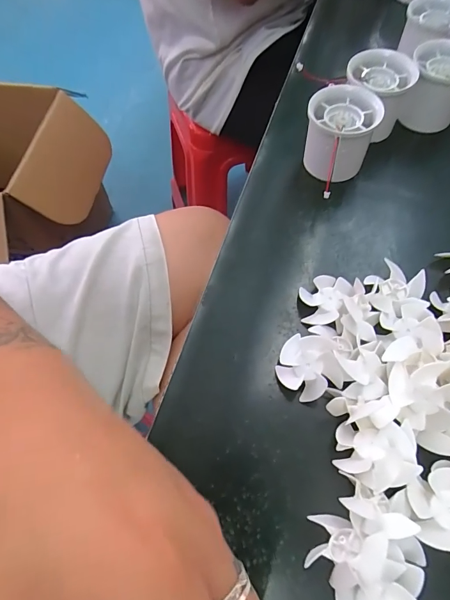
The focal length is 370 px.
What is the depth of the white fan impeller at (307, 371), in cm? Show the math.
Edge pixels: (305, 336), (305, 402)
True size ≈ 4.2 cm
Size in the image = 402 − 336 = 66 px
Distance from the camera = focal length × true size / size in the image = 370 × 4.2 / 66 = 23.5 cm
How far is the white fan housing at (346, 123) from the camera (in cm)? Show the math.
Edge pixels: (343, 83), (343, 182)
True size ≈ 8.0 cm
Size in the image = 182 − 83 = 99 px
Distance from the camera = focal length × true size / size in the image = 370 × 8.0 / 99 = 29.9 cm
